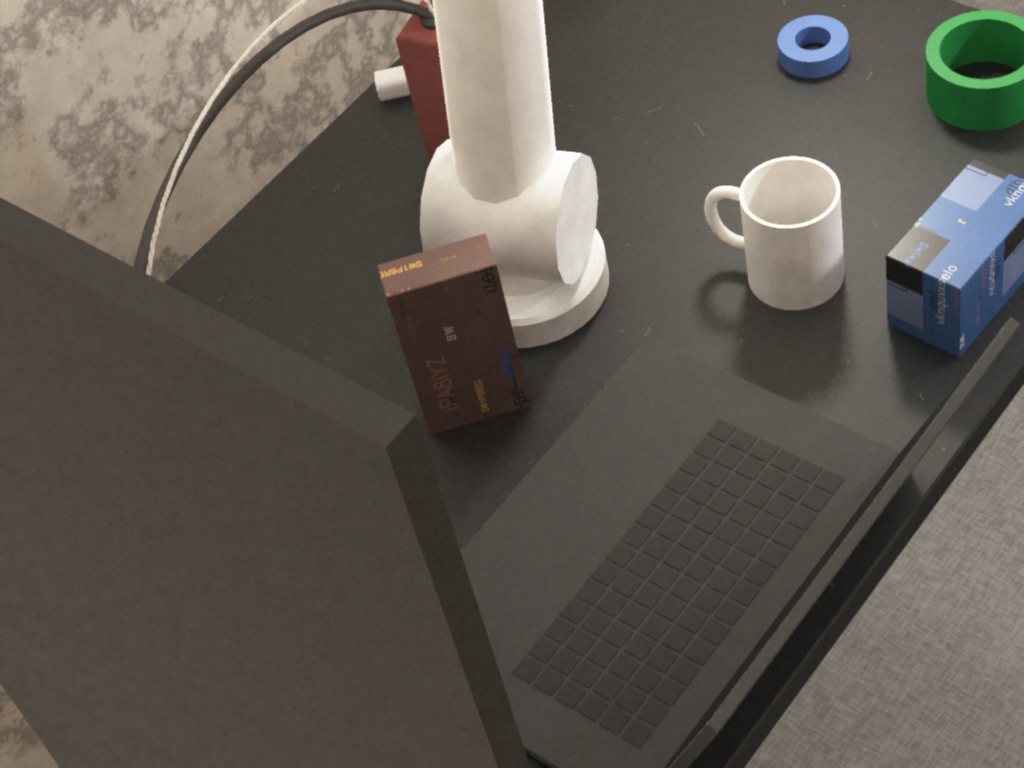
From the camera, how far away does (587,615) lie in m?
1.398

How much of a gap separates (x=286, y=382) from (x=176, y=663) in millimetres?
507

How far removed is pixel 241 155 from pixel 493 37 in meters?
0.720

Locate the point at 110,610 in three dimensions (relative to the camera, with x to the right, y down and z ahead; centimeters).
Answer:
(-26.7, 15.1, 129.7)

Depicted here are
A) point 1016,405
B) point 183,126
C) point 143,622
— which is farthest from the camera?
point 1016,405

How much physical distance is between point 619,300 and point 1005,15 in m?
0.422

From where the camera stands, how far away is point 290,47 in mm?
2078

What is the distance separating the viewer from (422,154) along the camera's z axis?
5.749 feet

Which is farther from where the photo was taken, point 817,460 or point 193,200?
point 193,200

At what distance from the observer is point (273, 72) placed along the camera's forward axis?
6.798 ft

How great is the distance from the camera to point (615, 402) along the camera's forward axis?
4.982 ft

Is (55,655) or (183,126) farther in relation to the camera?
(183,126)

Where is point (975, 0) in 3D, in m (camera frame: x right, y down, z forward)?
(0.736, -0.609, 3.095)

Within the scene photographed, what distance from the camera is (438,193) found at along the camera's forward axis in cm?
152.2

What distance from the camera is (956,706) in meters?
2.316

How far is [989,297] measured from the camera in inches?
59.02

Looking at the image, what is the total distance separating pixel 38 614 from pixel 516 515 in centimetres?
36.3
